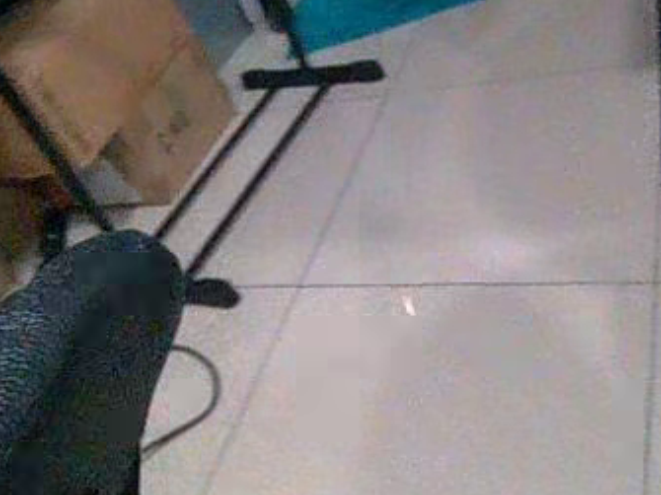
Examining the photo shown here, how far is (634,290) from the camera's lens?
105.5 cm

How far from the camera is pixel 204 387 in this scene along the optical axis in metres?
1.224

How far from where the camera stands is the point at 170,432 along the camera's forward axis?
3.885 ft

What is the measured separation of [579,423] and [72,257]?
0.949 metres

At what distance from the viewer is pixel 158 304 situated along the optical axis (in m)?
0.091

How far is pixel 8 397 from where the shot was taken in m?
0.066

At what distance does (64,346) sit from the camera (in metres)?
0.071

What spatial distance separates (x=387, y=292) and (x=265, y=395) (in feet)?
0.777

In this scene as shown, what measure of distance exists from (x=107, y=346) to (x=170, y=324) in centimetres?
2.0

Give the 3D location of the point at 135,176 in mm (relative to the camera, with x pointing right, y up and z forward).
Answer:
(-374, 138, 1570)

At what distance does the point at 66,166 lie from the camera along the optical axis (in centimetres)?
126.2

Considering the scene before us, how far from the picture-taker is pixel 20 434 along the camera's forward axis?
6.4cm

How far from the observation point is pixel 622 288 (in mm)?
1066

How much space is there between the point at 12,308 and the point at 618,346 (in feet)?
3.334

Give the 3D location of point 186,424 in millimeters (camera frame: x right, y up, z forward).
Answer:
(-206, -257, 1185)

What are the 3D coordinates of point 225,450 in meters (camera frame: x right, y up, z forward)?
(-0.142, -0.280, 1.126)
